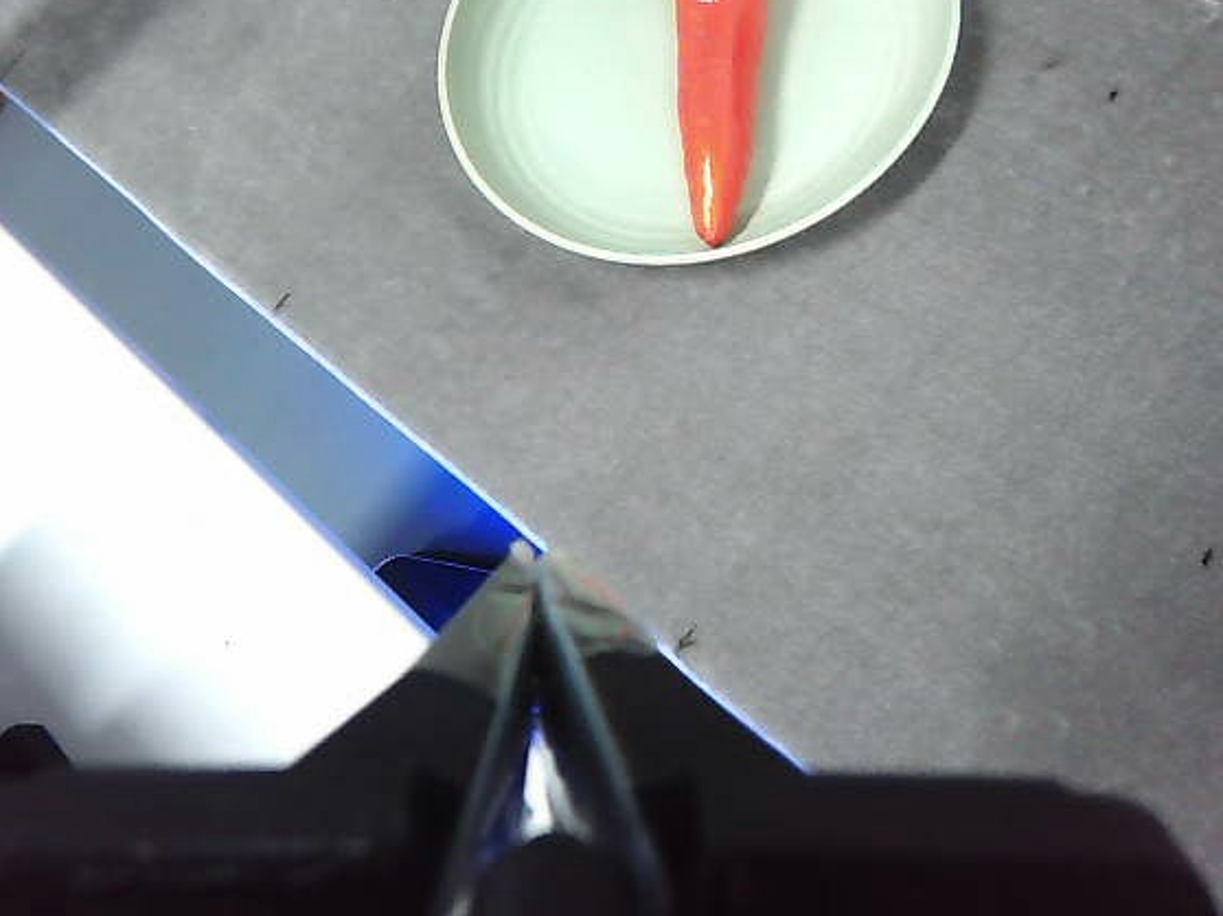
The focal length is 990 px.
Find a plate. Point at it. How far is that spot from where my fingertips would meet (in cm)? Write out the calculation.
Where the fingertips would meet: pixel (538, 577), depth ~ 13.4 cm
Plate: pixel (557, 49), depth ~ 42.0 cm
Ahead = object depth - fingertip depth = 42.0 - 13.4 = 28.6 cm
Right of the fingertips ~ 0.8 cm
Down from the fingertips ~ -16.9 cm
Straight-line distance = sqrt(ahead**2 + right**2 + down**2) = sqrt(28.6**2 + 0.8**2 + (-16.9)**2) = 33.2 cm
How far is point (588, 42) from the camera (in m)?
0.417
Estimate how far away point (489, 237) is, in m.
0.404
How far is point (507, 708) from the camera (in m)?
0.097
